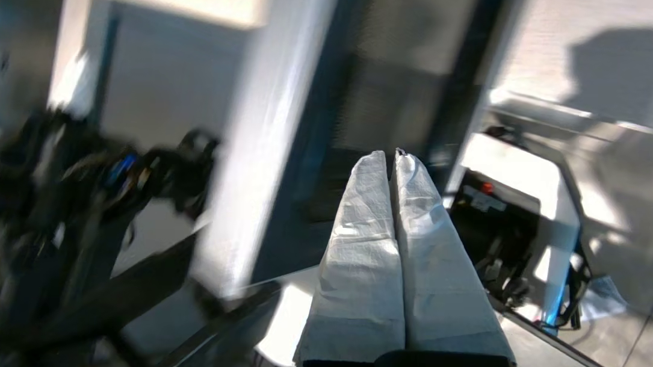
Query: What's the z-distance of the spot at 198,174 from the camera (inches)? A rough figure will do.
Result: Somewhere near 24 inches.
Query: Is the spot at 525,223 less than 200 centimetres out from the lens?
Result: yep
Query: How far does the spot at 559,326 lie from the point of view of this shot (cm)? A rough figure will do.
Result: About 87 centimetres.
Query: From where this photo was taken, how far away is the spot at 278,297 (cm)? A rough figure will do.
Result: Approximately 27 centimetres.
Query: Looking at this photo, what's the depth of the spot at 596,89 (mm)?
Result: I'd estimate 319 millimetres.
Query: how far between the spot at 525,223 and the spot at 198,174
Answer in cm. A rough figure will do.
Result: My estimate is 71 centimetres.
